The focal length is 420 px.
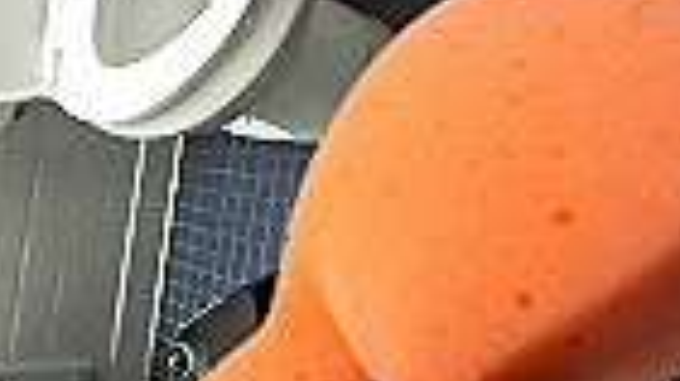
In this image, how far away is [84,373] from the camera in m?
1.009

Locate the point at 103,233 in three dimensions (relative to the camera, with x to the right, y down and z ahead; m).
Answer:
(-0.586, 0.108, 1.041)

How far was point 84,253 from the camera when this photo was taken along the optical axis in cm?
101.0

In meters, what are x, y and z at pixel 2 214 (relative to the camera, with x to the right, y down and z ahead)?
(-0.713, 0.051, 0.884)

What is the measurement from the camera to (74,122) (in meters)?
0.979

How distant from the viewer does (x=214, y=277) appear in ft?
3.426

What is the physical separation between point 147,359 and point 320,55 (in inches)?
38.13

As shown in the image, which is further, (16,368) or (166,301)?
(166,301)

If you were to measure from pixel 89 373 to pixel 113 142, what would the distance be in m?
0.571

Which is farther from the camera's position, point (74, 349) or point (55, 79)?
point (74, 349)

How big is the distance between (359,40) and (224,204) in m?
0.552

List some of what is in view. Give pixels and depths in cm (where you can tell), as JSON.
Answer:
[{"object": "sponge", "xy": [528, 195]}, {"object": "open bowl", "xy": [151, 26], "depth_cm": 71.8}]

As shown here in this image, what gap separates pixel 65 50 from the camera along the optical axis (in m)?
0.669

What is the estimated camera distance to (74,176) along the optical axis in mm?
986

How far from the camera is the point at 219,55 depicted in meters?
0.428

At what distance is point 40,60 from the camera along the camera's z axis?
26.49 inches

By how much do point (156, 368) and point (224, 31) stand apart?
1.054 metres

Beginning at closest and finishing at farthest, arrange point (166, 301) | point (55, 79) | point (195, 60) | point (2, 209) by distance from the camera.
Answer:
1. point (195, 60)
2. point (55, 79)
3. point (2, 209)
4. point (166, 301)
